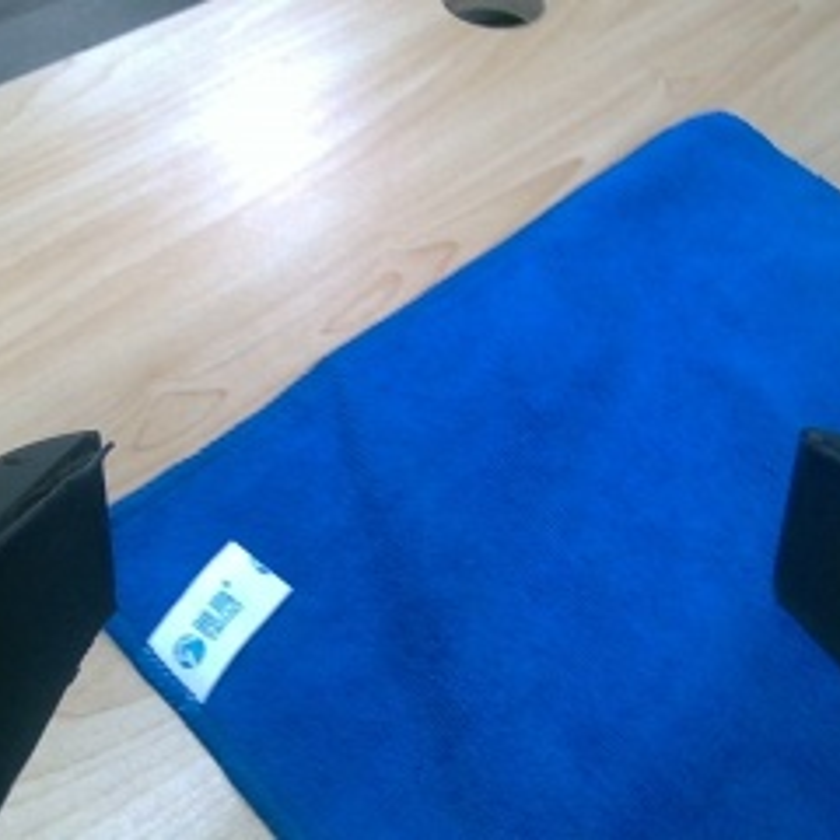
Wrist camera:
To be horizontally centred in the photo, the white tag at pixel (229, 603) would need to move right.
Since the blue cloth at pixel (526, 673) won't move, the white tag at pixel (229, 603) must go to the right in the image to meet it.
